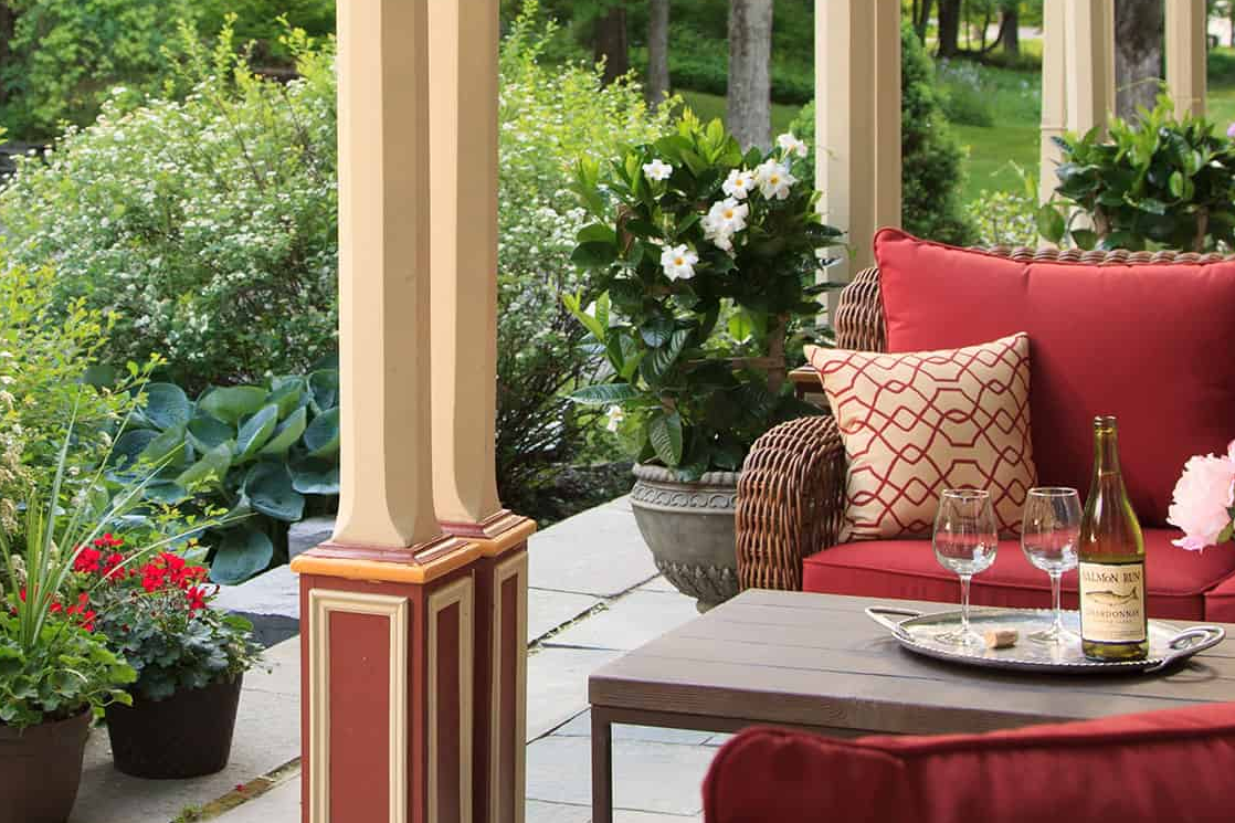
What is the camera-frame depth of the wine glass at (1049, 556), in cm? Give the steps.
Opposite edges: (1056, 486), (1050, 639)
Actual span across the line of sight ~ 17.8 cm
Span in pixels = sqrt((1056 - 1050)**2 + (639 - 486)**2) = 153 px
Focal length ~ 2400 px
Distance = focal length * actual span / span in pixels = 2400 * 17.8 / 153 = 279.2 cm
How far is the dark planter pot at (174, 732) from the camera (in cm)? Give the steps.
Opposite edges: (105, 721), (242, 691)
Actual span across the line of sight ~ 25.4 cm
Span in pixels = sqrt((242 - 105)**2 + (721 - 691)**2) = 140 px
Distance = focal length * actual span / span in pixels = 2400 * 25.4 / 140 = 435.4 cm
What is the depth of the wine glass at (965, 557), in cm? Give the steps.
Opposite edges: (963, 487), (963, 624)
Actual span across the line of sight ~ 16.1 cm
Span in pixels = 624 - 487 = 137 px
Distance = focal length * actual span / span in pixels = 2400 * 16.1 / 137 = 282.0 cm
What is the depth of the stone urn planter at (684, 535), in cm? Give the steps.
Opposite edges: (697, 473), (696, 608)
Actual span across the line of sight ~ 30.5 cm
Span in pixels = sqrt((697 - 696)**2 + (608 - 473)**2) = 135 px
Distance = focal length * actual span / span in pixels = 2400 * 30.5 / 135 = 542.2 cm
